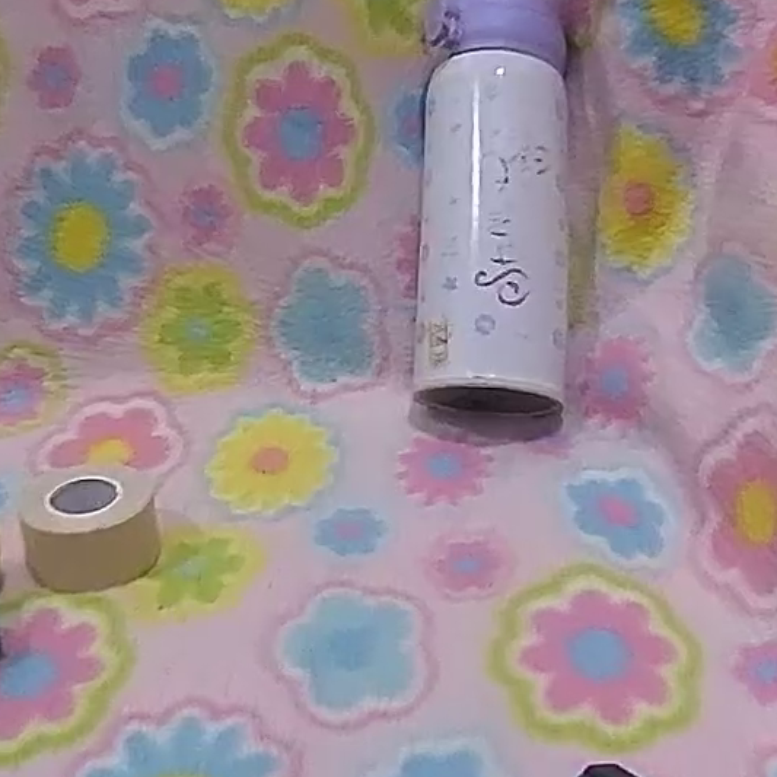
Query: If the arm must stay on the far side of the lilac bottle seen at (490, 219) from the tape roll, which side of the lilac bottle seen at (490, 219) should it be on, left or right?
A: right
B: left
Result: A: right
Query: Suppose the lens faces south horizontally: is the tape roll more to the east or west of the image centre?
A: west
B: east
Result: B: east
